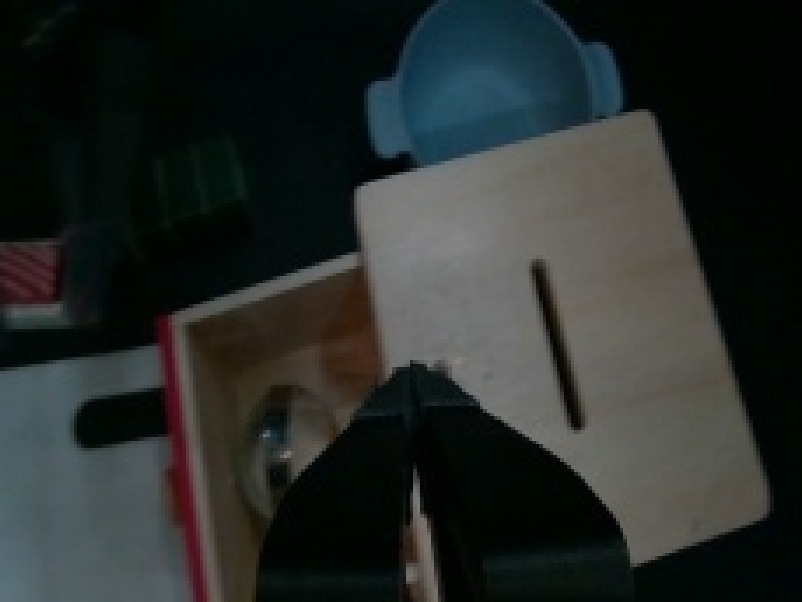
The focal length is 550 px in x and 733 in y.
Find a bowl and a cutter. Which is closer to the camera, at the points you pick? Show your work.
Bowl: pixel (488, 64), depth ≈ 37.2 cm
Cutter: pixel (281, 435), depth ≈ 27.9 cm
Depths: 27.9 < 37.2
Answer: cutter
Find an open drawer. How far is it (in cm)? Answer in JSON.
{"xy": [187, 442], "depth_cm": 23.7}
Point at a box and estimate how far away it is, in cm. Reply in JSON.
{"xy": [548, 337], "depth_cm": 24.2}
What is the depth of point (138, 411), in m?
0.332
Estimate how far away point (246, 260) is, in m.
0.359
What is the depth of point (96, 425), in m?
0.330
